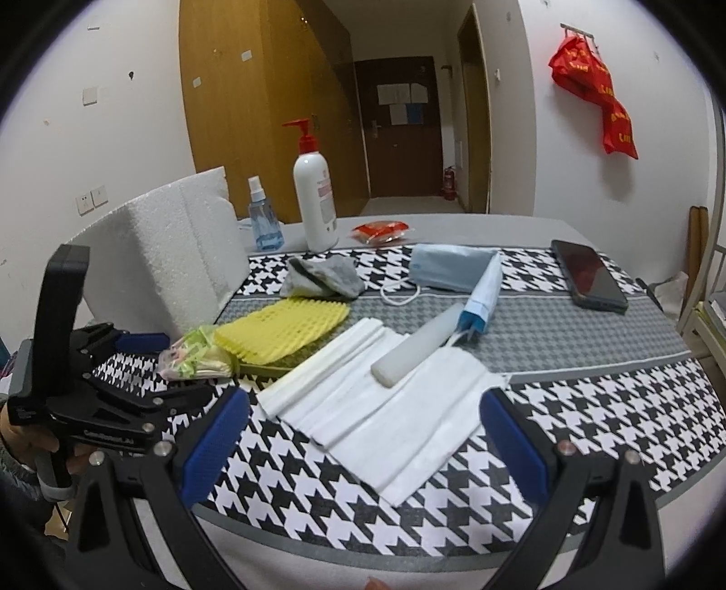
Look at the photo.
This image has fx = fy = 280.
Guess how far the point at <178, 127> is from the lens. 42.6in
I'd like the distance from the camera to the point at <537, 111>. 31.5in
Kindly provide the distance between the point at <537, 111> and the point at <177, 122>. 73.7in
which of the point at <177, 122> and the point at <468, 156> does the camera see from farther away the point at <468, 156>
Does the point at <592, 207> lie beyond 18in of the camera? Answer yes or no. yes
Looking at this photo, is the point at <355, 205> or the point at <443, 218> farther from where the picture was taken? the point at <355, 205>
